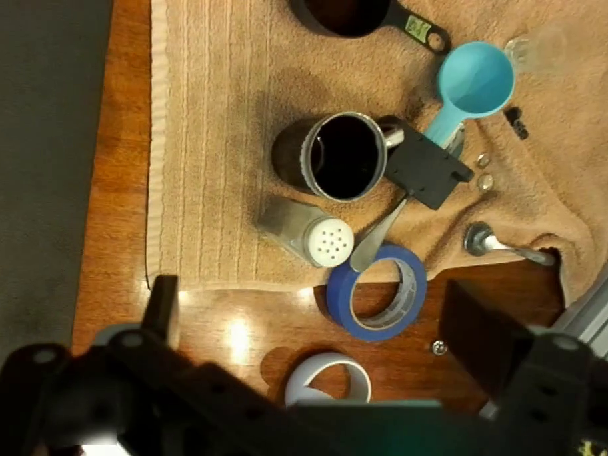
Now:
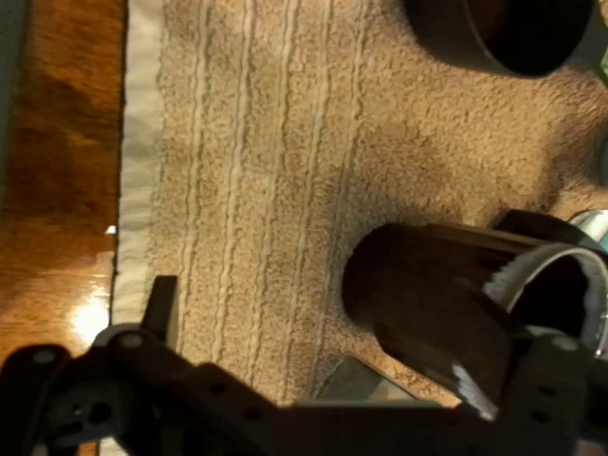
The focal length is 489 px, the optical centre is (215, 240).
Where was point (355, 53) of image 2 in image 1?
[265, 32]
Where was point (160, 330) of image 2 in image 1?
on the gripper
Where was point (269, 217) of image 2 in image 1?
[225, 116]
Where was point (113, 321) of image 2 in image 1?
[150, 163]
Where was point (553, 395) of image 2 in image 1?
on the gripper
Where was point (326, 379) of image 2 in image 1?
[266, 208]
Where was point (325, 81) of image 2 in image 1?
[249, 47]
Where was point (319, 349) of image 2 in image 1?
[260, 191]
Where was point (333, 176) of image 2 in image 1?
[259, 95]
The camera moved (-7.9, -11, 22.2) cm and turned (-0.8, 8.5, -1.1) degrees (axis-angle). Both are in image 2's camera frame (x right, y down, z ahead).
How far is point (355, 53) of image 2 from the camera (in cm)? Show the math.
Same point in image 1: (265, 32)
Lens distortion: small
With the camera's turn undone = (265, 32) rotated by (0.8, -8.5, 1.1) degrees = (196, 25)
Disparity in x = 196 − 355 = -159 px
Pixels from centre = 196 − 215 = -19 px
Depth = (focal length × move right − pixels from centre × move ahead) / disparity = (489 × (-7.9) − (-19) × 22.2) / (-159) = (-3863.1 − (-421.8)) / (-159) = -3441.3 / (-159) = 21.6 cm
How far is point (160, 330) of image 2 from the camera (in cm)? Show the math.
Same point in image 1: it moves with the camera, so can't triangulate
Depth by eye ≈ 12.6 cm
